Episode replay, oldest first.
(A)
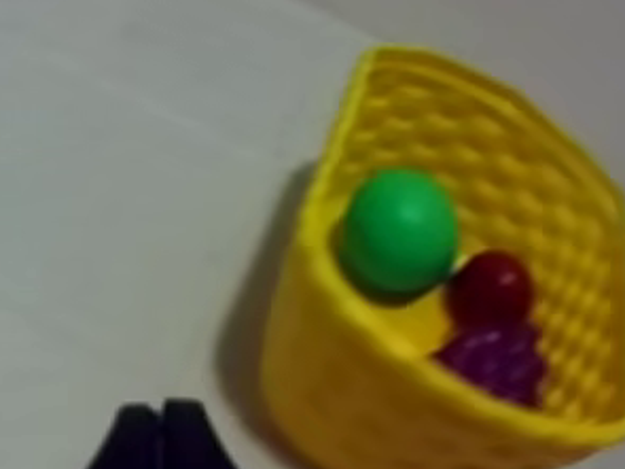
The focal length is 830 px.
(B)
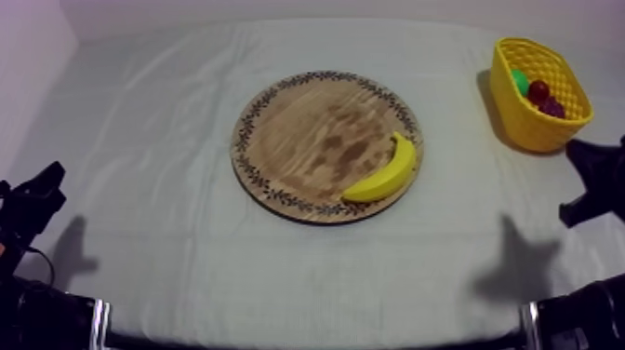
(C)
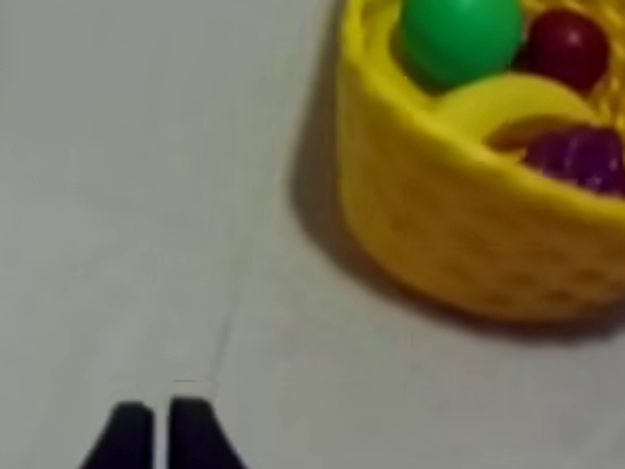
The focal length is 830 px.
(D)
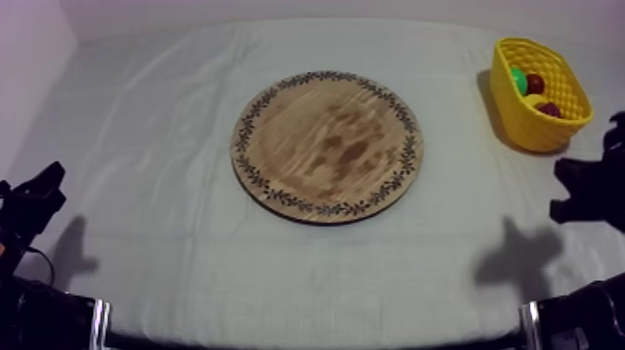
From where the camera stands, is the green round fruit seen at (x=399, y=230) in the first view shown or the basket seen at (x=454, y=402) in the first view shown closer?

basket

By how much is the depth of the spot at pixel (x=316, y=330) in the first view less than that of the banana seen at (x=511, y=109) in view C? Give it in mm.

61

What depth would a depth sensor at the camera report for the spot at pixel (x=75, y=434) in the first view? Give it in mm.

320

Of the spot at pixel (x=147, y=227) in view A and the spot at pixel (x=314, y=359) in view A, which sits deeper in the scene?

spot at pixel (x=147, y=227) in view A

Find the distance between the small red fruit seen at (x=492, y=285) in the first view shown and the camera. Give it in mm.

432

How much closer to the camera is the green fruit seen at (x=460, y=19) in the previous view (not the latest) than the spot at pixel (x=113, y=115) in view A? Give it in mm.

78

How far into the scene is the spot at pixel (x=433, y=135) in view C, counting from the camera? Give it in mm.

249

